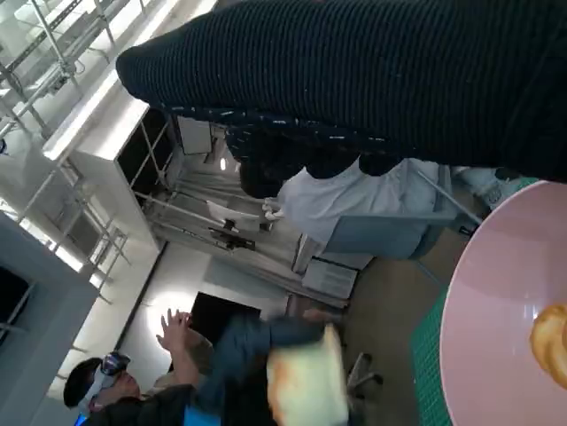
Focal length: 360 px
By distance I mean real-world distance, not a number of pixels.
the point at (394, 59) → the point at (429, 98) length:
10 millimetres
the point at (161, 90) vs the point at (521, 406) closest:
the point at (161, 90)
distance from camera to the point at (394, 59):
66 millimetres
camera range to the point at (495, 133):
65 millimetres
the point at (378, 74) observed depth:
67 millimetres
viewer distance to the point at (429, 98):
66 millimetres
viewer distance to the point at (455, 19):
62 millimetres
